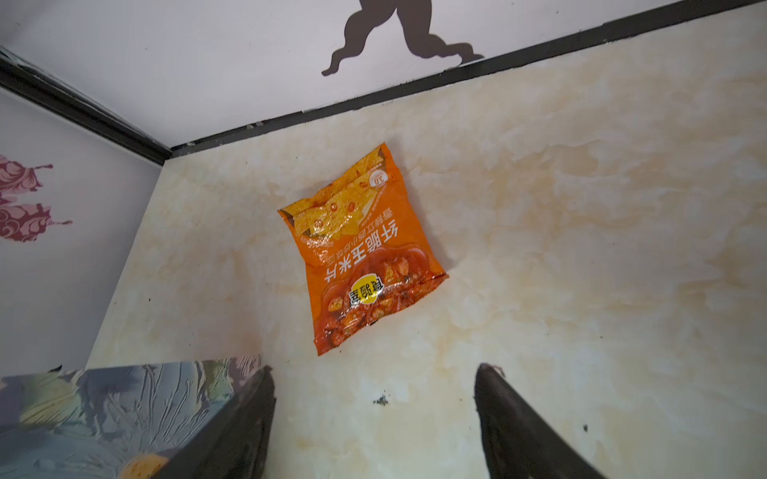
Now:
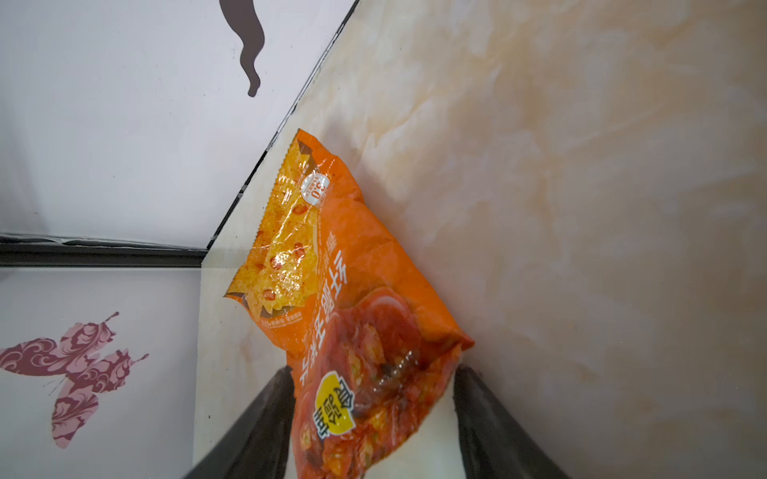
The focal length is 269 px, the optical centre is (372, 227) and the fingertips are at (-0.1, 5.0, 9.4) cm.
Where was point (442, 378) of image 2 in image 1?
[432, 287]
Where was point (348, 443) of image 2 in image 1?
[364, 310]
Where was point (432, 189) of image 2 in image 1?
[446, 212]
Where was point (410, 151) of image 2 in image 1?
[439, 189]
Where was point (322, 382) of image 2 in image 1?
[362, 278]
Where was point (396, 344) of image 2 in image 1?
[416, 269]
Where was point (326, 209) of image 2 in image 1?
[386, 195]
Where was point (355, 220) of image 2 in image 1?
[405, 208]
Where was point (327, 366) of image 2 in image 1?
[369, 271]
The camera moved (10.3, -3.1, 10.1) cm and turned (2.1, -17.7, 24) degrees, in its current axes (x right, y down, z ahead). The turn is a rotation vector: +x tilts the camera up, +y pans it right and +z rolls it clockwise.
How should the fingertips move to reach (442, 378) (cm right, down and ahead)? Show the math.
In image 1: (432, 287)
Lens distortion: small
Corrected for the turn = (432, 287) rotated by (-2.1, 17.7, -24) degrees = (553, 253)
Parallax in y = 253 - 378 = -125 px
Pixels from centre = 253 - 227 = 26 px
Depth = (focal length * move down - pixels from centre * move ahead) / parallax = (269 * (-3.1) - 26 * 10.1) / (-125) = (-833.9 - 262.6) / (-125) = -1096.5 / (-125) = 8.8 cm
Right of the camera: about 2.3 cm
Down from the camera: about 4.7 cm
From the fingertips = (right, down, depth) - fingertips = (2.3, 4.7, 8.8) - (-0.1, 5.0, 9.4) = (2.4, -0.3, -0.6) cm
Between the fingers? maybe
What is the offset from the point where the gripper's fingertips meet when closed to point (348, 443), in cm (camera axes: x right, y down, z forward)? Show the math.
In image 1: (364, 310)
Lens distortion: small
Corrected for the turn = (364, 310) rotated by (-2.1, 17.7, -24) degrees = (487, 304)
Parallax in x = 487 - 348 = 139 px
Pixels from centre = 487 - 372 = 115 px
Depth = (focal length * move right - pixels from centre * move ahead) / parallax = (269 * 10.3 - 115 * 10.1) / 139 = (2770.7 - 1161.5) / 139 = 1609.2 / 139 = 11.6 cm
Right of the camera: about -1.0 cm
Down from the camera: about 8.8 cm
From the fingertips = (right, down, depth) - fingertips = (-1.0, 8.8, 11.6) - (-0.1, 5.0, 9.4) = (-0.9, 3.8, 2.2) cm
Between the fingers? no
